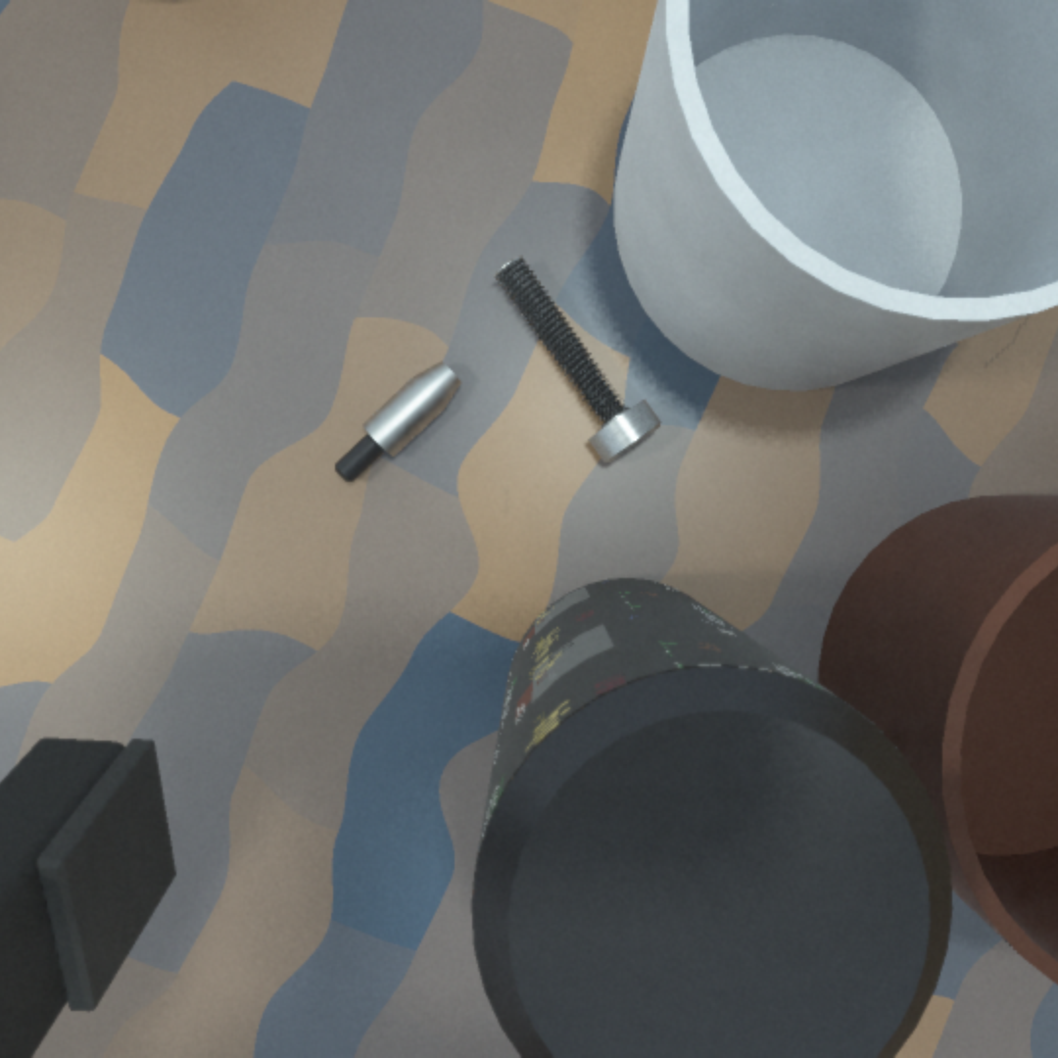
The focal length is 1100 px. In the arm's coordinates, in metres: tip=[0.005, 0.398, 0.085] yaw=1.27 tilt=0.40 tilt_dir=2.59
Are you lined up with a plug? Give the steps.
Plug: at (400, 420)
Going straight down, the gripper lands at: (634, 828)
Offset right in the picture ≈ -0.042 m
Offset up in the picture ≈ 0.049 m
Picture right, in the arm's axes = (cos(yaw), sin(yaw)) = (cos(1.27), sin(1.27)) = (0.296, 0.955)
Picture up, in the arm's axes = (-sin(yaw), cos(yaw)) = (-0.955, 0.296)
Move = offset right * picture right + offset up * picture up = -0.042 * (0.296, 0.955) + 0.049 * (-0.955, 0.296) = (-0.059, -0.026) m
New position = tip + move = (0.005, 0.398) + (-0.059, -0.026) = (-0.054, 0.372) m
Distance to move = sqrt((-0.059)^2 + (-0.026)^2) = 0.064 m
Lined up (within 0.02 m)? 0.064 >= 0.02, so no
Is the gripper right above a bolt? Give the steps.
Bolt: at (577, 363)
Going straight down, the gripper lands at: (634, 828)
Offset right in the picture ≈ -0.005 m
Offset up in the picture ≈ 0.062 m
Picture right, in the arm's axes = (cos(yaw), sin(yaw)) = (cos(1.27), sin(1.27)) = (0.296, 0.955)
Picture up, in the arm's axes = (-sin(yaw), cos(yaw)) = (-0.955, 0.296)
Move = offset right * picture right + offset up * picture up = -0.005 * (0.296, 0.955) + 0.062 * (-0.955, 0.296) = (-0.061, 0.014) m
New position = tip + move = (0.005, 0.398) + (-0.061, 0.014) = (-0.056, 0.412) m
Distance to move = sqrt((-0.061)^2 + 0.014^2) = 0.063 m
Lined up (within 0.02 m)? 0.063 >= 0.02, so no
